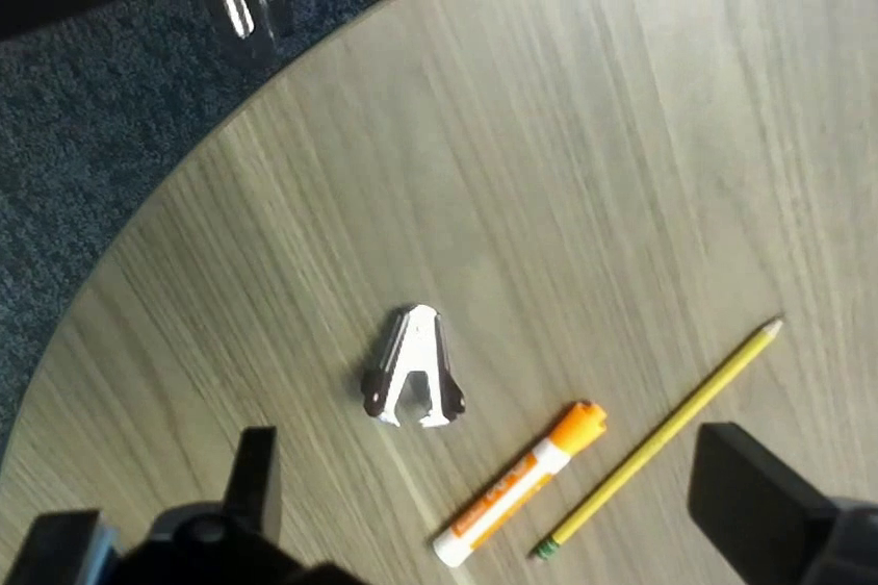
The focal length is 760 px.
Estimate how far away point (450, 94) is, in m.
0.32
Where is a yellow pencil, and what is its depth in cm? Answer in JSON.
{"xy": [661, 437], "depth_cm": 40.7}
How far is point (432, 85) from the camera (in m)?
0.32
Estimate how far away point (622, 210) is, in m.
0.35
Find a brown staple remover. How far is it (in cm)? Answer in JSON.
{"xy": [419, 349], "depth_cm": 37.1}
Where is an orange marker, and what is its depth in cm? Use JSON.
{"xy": [520, 483], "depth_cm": 41.1}
